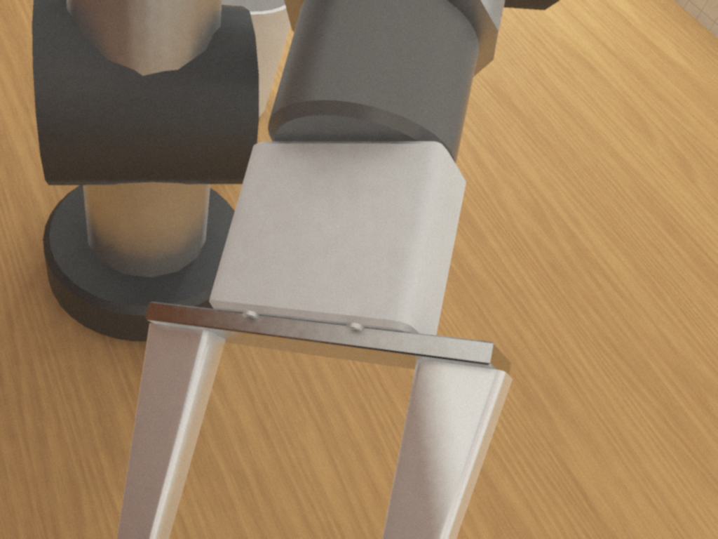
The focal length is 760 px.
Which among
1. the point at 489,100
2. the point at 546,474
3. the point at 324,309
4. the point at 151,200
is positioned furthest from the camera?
the point at 489,100

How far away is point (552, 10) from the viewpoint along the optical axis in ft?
2.752

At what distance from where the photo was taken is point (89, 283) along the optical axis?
443 mm

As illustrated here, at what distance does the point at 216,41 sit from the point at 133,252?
0.138 m

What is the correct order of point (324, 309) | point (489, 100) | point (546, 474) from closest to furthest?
point (324, 309) → point (546, 474) → point (489, 100)

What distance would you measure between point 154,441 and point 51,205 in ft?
1.124

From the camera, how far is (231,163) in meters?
0.385

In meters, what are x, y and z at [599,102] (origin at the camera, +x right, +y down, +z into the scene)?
(0.234, -0.162, 0.741)

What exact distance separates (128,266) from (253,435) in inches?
4.84

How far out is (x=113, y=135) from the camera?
1.169ft

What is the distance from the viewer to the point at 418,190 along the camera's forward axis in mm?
210

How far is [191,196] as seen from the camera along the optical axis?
422mm

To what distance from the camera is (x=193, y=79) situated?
35.8 centimetres

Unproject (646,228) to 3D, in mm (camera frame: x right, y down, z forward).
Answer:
(240, -34, 636)

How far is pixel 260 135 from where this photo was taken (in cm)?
60.9

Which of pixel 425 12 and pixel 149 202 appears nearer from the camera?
pixel 425 12

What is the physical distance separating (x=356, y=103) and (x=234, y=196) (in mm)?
361

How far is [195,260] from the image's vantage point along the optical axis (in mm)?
470

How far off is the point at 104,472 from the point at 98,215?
0.140m

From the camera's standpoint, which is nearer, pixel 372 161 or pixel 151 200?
pixel 372 161

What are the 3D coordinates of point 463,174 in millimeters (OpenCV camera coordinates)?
(87, -79, 630)

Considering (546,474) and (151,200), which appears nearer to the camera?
(151,200)

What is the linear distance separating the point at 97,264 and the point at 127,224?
0.160ft
